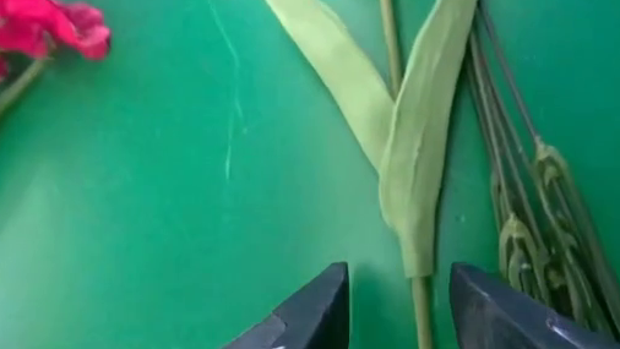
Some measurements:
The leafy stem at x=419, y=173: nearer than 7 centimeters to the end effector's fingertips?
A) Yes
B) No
A

